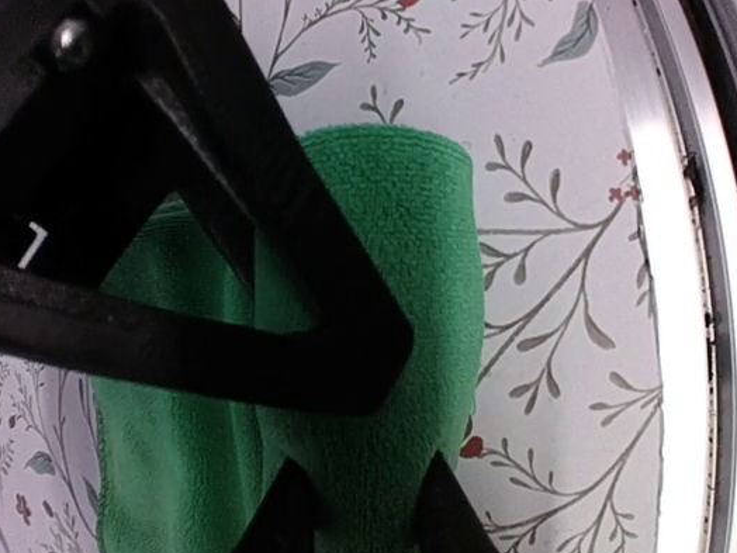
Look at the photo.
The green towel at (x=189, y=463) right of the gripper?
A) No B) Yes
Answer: A)
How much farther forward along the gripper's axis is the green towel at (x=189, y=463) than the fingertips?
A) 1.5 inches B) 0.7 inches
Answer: B)
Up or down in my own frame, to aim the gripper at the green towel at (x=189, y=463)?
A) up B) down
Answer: B)
